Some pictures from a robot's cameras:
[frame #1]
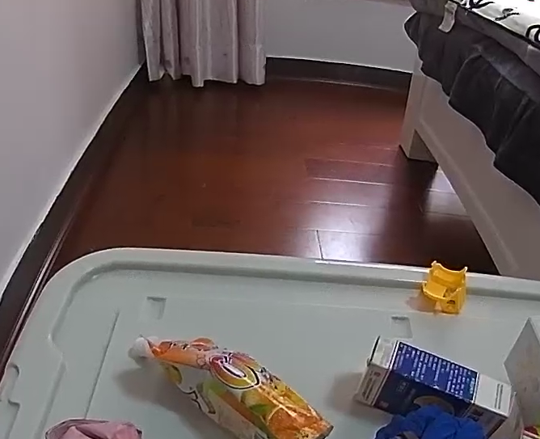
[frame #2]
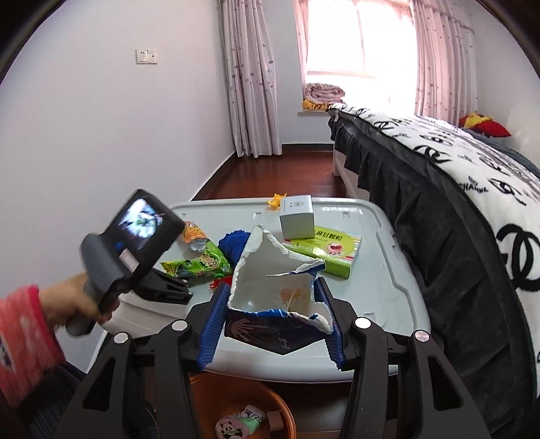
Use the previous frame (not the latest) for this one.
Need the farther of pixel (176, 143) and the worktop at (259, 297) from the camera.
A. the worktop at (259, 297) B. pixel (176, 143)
B.
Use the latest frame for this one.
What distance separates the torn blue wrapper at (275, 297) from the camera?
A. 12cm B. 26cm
A.
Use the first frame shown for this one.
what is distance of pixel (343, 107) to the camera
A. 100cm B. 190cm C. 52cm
B.
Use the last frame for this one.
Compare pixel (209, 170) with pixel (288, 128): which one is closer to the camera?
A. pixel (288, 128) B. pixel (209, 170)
B.
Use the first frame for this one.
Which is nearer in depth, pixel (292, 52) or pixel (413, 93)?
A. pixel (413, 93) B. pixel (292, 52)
A.
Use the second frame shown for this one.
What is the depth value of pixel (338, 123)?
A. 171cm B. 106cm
B.
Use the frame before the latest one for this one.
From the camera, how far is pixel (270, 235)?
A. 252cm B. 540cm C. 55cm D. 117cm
D.
